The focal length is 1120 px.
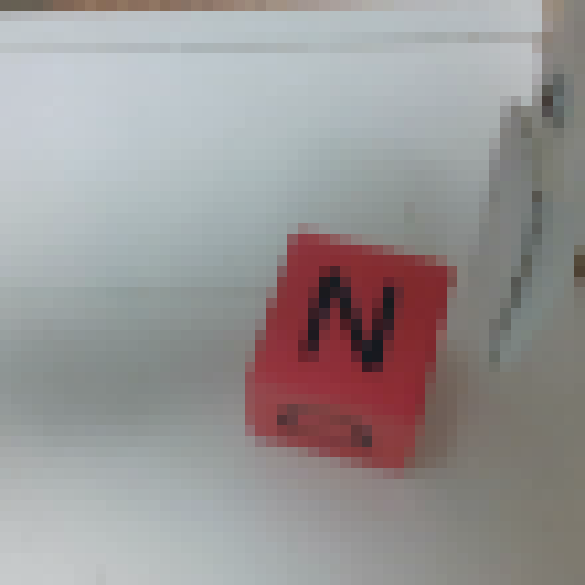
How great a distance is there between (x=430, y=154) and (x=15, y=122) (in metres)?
0.10

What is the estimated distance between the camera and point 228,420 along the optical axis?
0.810 feet

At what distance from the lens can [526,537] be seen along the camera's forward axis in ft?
0.78

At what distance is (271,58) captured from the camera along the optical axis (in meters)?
0.29

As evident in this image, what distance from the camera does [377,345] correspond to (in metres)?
0.21

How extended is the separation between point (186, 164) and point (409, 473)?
94mm

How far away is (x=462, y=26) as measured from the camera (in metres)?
0.30

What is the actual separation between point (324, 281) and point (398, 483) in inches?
2.00

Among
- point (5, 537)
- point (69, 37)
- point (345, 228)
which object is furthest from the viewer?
point (69, 37)

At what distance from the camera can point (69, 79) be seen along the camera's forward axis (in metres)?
0.29

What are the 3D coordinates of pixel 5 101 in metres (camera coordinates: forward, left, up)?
(0.286, 0.073, 0.049)

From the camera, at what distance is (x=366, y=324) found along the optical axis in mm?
218

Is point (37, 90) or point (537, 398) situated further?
point (37, 90)

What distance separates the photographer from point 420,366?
0.705ft

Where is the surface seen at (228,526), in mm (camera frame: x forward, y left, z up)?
(236, 14, -50)

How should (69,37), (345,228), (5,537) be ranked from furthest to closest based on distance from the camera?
(69,37) > (345,228) > (5,537)

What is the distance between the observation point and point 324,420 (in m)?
0.22

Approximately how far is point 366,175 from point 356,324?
69 mm

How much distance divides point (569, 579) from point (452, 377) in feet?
0.16

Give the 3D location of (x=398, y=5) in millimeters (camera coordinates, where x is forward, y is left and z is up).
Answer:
(304, -29, 78)

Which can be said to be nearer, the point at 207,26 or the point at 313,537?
the point at 313,537

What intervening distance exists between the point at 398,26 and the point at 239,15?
0.139 feet
